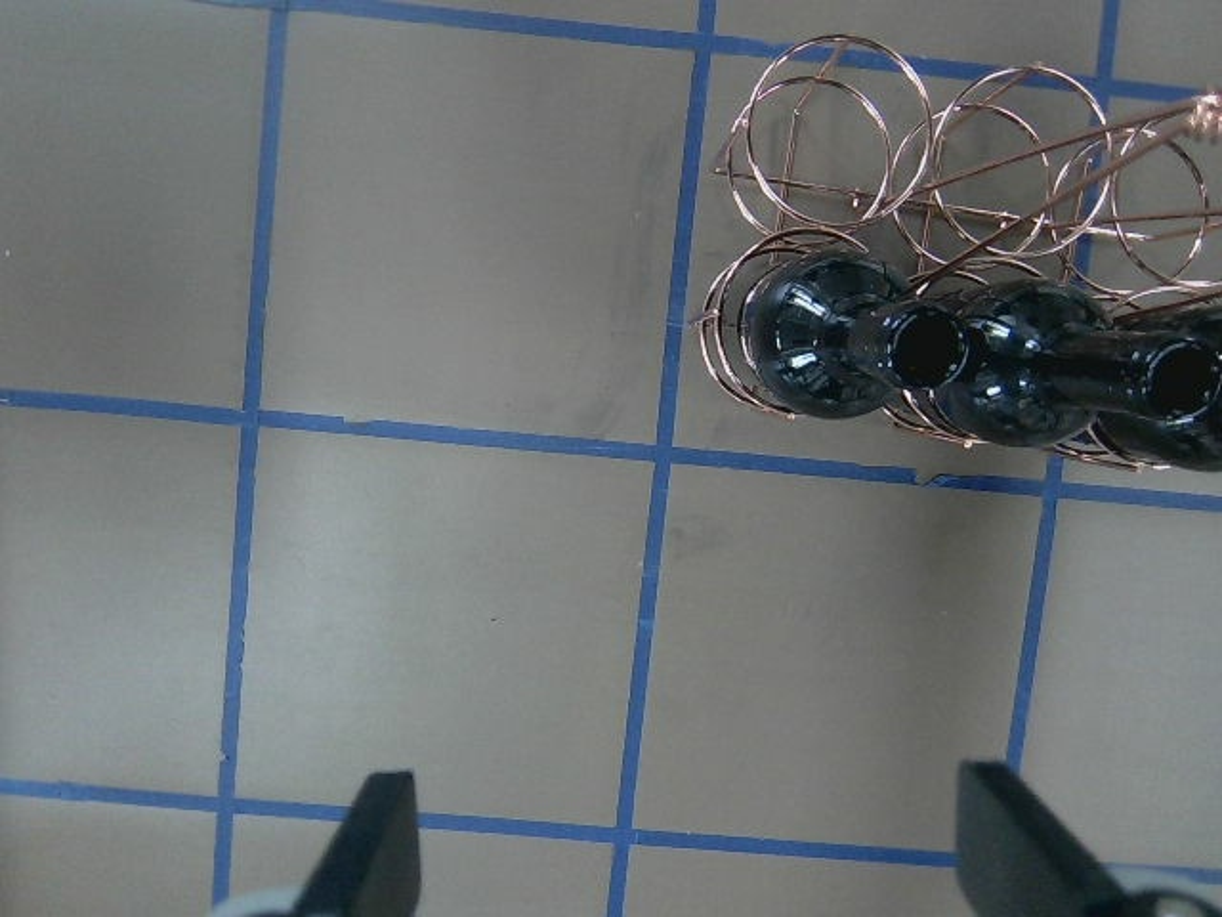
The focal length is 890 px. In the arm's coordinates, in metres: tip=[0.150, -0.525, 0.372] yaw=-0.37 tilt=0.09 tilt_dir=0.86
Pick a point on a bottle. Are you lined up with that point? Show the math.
Bottle: at (833, 342)
Where the gripper would land: (619, 537)
Gap right in the picture ≈ 0.078 m
Gap up in the picture ≈ 0.095 m
Picture right, in the arm's axes = (cos(yaw), sin(yaw)) = (cos(-0.37), sin(-0.37)) = (0.932, -0.362)
Picture up, in the arm's axes = (-sin(yaw), cos(yaw)) = (0.362, 0.932)
Move = gap right × picture right + gap up × picture up = 0.078 × (0.932, -0.362) + 0.095 × (0.362, 0.932) = (0.107, 0.060) m
New position = tip + move = (0.150, -0.525) + (0.107, 0.060) = (0.257, -0.465) m
Distance to move = √(0.107² + 0.060²) = 0.123 m
Lined up (within 0.02 m)? 0.123 ≥ 0.02, so no
